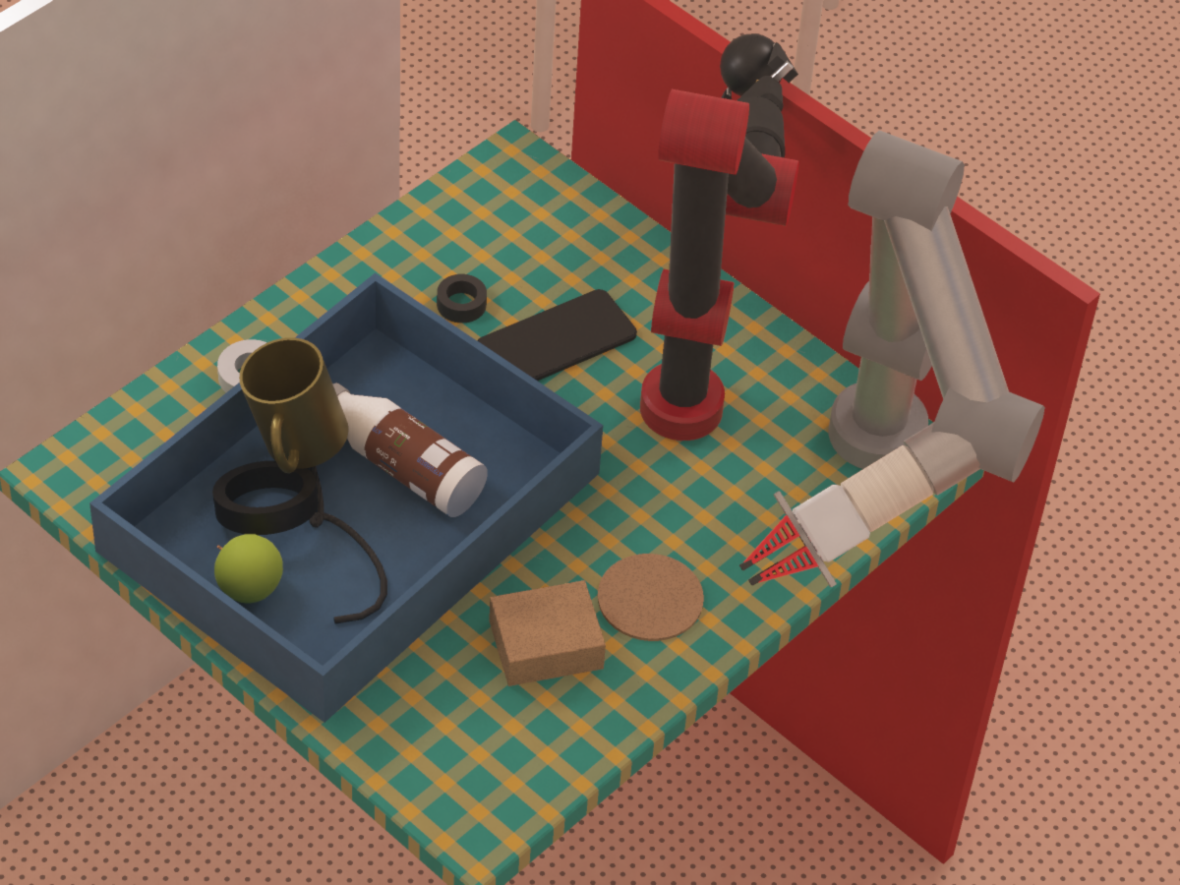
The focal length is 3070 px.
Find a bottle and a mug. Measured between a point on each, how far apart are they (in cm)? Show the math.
Bottle: at (412, 452), depth ≈ 298.4 cm
Mug: at (294, 403), depth ≈ 292.3 cm
Difference across the image ≈ 11.8 cm
Depth difference = 298.4 − 292.3 = 6.1 cm
Straight-line distance = √(difference across the image² + depth difference²) = √(11.8² + 6.1²) = 13.3 cm
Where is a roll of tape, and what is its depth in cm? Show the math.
Location: (265, 515)
Edges: (214, 503), (317, 492)
Apparent size = √((317 − 214)² + (503 − 492)²) = 104 px
Actual size ≈ 9.9 cm
Depth = focal length × actual size ÷ apparent size = 3070 × 9.9 ÷ 104 = 292.2 cm
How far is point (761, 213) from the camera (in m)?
2.924
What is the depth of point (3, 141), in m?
3.045
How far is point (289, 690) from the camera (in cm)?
285.8
